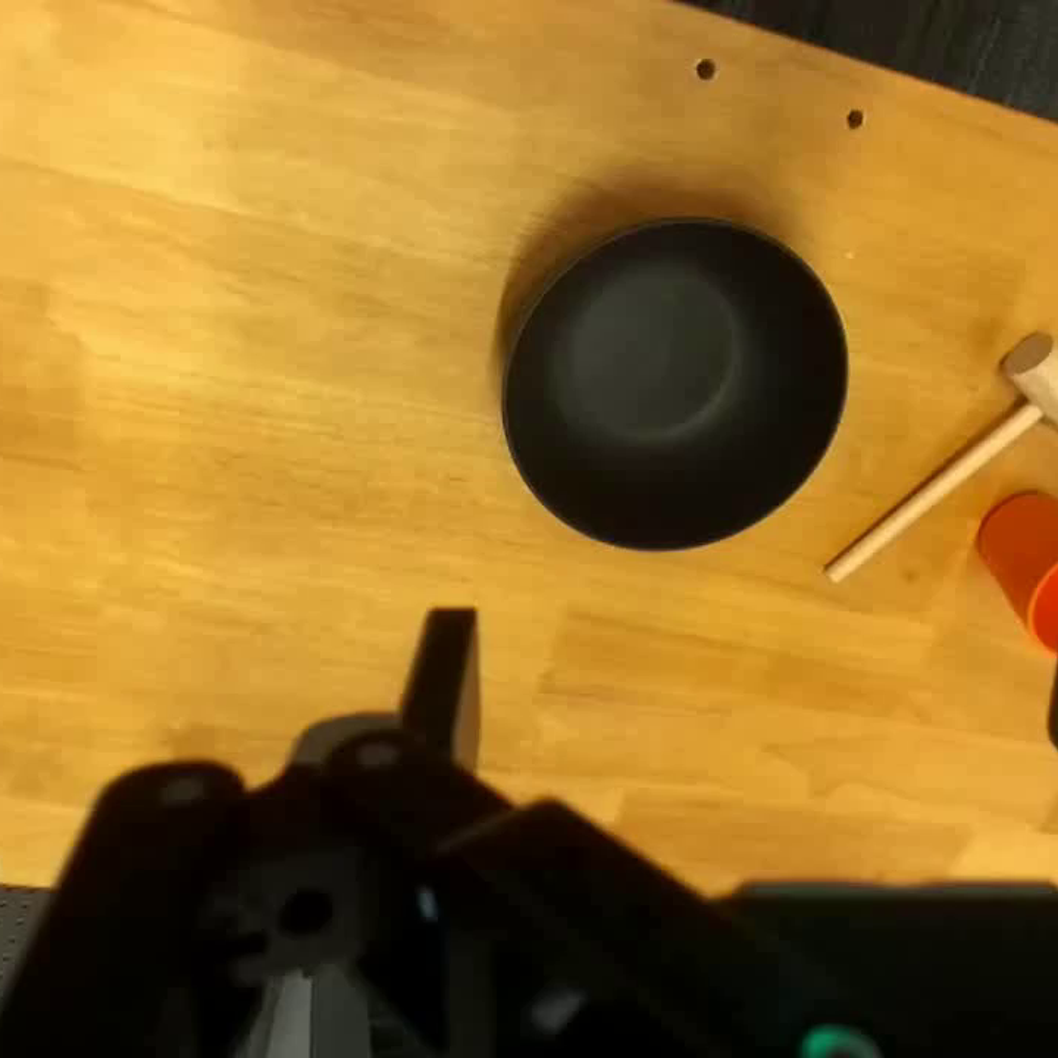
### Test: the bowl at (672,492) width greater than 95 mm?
Yes

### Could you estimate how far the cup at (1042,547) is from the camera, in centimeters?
61.8 cm

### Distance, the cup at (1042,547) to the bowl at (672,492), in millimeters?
217 mm

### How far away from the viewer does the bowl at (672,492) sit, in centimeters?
59.8 cm

